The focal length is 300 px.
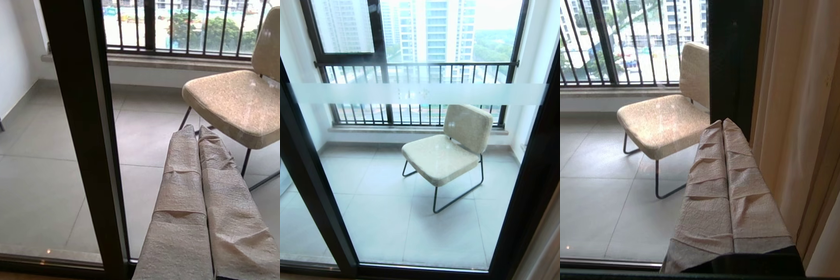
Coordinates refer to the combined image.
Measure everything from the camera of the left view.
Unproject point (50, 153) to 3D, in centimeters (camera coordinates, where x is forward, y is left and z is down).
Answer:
(179.7, 51.6, 8.4)

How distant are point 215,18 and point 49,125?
1.268 meters

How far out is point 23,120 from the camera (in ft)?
6.715

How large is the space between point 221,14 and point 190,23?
0.204m

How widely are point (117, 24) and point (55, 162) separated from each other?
1032 mm

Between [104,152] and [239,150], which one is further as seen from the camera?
[239,150]

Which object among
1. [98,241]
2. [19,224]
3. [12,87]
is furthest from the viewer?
[12,87]

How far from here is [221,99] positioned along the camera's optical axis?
4.863ft

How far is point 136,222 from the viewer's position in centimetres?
140.1

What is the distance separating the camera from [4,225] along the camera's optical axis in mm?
1456

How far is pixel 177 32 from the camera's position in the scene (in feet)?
6.681

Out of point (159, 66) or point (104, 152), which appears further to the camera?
point (159, 66)

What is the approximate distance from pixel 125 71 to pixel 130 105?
263 millimetres

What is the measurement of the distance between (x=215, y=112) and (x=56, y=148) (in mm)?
965

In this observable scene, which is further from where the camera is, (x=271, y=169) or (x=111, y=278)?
(x=271, y=169)

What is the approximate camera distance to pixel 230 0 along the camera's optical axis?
183.7 centimetres

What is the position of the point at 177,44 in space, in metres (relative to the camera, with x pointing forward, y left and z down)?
(2.083, -0.263, -0.652)

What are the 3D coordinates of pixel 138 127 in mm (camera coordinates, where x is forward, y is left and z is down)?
(1907, 8, -67)

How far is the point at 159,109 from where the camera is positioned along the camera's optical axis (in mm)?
2027

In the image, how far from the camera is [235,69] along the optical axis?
1.945 m

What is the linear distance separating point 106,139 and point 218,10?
4.928ft

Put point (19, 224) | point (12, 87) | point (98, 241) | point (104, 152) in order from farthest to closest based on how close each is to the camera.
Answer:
point (12, 87) > point (19, 224) > point (98, 241) > point (104, 152)

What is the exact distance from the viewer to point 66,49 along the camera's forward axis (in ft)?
2.049
